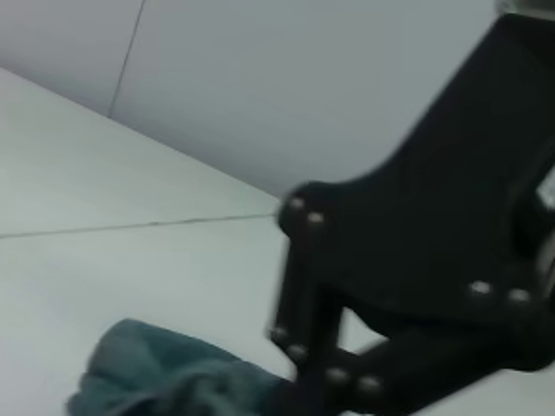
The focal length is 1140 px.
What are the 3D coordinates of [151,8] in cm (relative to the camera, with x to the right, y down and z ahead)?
(-12.0, -19.1, 109.3)

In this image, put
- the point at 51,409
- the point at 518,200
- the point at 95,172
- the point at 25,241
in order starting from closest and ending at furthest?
the point at 518,200 → the point at 51,409 → the point at 25,241 → the point at 95,172

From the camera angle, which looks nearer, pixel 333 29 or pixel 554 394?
pixel 554 394

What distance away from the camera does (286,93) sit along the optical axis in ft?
3.376

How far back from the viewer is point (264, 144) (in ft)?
3.412

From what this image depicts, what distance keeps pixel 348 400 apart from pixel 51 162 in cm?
58.2

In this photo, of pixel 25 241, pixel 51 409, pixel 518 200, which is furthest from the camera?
pixel 25 241

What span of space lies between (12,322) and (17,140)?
15.18 inches

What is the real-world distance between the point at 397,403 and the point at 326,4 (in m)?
0.737

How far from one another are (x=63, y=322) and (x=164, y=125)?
548 millimetres

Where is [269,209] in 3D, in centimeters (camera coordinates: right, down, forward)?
(-0.6, 0.2, 94.9)

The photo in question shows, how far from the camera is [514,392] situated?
2.283 ft

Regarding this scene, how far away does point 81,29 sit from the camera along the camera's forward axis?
112.8 cm

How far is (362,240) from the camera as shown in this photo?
0.324 meters

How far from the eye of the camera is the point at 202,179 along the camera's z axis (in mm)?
975

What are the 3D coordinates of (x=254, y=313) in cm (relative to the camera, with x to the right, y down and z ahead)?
(-1.3, 6.2, 67.7)

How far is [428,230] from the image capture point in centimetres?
31.7

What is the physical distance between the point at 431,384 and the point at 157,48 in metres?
0.821

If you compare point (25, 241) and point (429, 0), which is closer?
point (25, 241)

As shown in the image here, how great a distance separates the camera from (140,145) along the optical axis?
1026 mm

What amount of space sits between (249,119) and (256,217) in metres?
0.161

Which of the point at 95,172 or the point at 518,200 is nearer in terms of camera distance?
the point at 518,200

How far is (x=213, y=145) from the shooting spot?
1.063 meters
